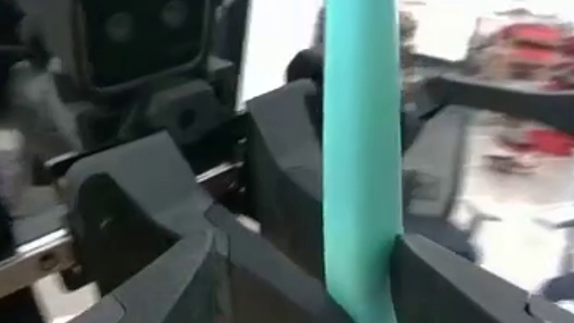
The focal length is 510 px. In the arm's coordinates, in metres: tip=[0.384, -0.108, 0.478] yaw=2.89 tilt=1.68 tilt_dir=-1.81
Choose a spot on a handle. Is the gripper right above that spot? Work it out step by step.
Handle: pixel (361, 110)
Where the gripper would land: (299, 287)
Error right in the image ≈ 0.006 m
Error up in the image ≈ -0.010 m (as if seen from straight overhead; perspective puts the point's pixel above the landing spot)
Image right, in the arm's axes = (cos(yaw), sin(yaw)) = (cos(2.89), sin(2.89)) = (-0.969, 0.249)
Image up, in the arm's axes = (-sin(yaw), cos(yaw)) = (-0.249, -0.969)
Move = error right × image right + error up × image up = 0.006 × (-0.969, 0.249) + (-0.010) × (-0.249, -0.969) = (-0.003, 0.011) m
Target = tip + move = (0.384, -0.108) + (-0.003, 0.011) = (0.381, -0.097) m
Length of the move = √((-0.003)² + 0.011²) = 0.011 m
Lined up (within 0.02 m)? 0.011 < 0.02, so yes
